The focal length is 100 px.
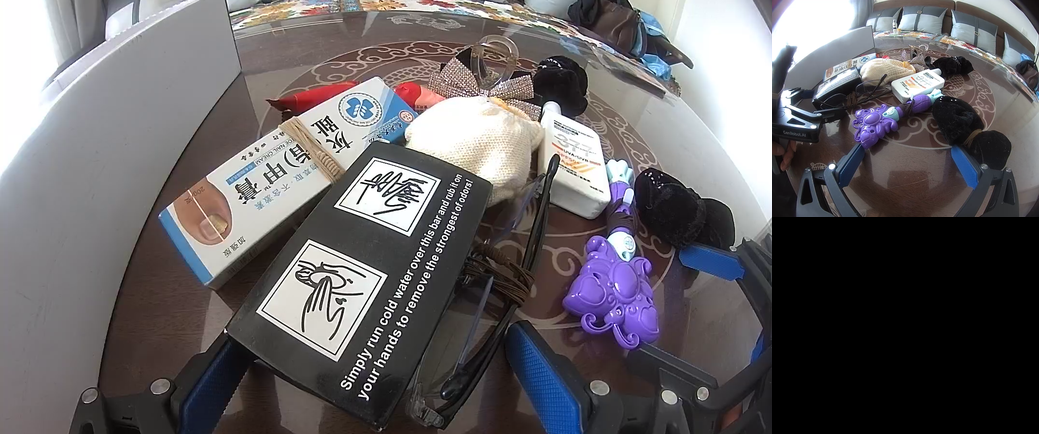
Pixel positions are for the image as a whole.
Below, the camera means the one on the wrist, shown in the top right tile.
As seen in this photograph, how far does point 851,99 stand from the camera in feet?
0.466

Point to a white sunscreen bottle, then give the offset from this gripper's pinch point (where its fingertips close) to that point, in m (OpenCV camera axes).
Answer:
(919, 85), offset (0.017, -0.082, 0.026)

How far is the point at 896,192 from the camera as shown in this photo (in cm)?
8.4

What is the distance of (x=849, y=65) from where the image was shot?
0.188 meters

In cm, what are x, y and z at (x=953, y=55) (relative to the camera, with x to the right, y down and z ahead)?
(15.7, -20.1, 28.5)

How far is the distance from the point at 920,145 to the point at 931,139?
1.6 centimetres

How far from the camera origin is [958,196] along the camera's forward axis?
3.02 inches

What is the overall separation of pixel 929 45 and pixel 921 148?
1.312 ft

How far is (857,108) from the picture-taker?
149 millimetres

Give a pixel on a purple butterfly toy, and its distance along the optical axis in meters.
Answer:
[875,126], 0.108 meters

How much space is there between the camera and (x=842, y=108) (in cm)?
13.3

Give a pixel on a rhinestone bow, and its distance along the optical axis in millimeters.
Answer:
[913,59], 190 millimeters

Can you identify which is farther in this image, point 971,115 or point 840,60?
point 840,60

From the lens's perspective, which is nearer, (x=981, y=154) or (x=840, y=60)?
(x=981, y=154)

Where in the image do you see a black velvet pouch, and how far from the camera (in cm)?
(964, 123), 9.1 cm

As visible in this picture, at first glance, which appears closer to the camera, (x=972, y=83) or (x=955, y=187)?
(x=955, y=187)

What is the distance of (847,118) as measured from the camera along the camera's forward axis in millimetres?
139

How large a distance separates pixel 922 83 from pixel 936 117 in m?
0.071

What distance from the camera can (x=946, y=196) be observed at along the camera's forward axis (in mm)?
79

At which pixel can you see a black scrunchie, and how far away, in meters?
(953, 64), 0.173 meters

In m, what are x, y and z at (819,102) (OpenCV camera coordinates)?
(-0.135, -0.018, 0.114)

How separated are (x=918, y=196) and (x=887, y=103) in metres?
0.131
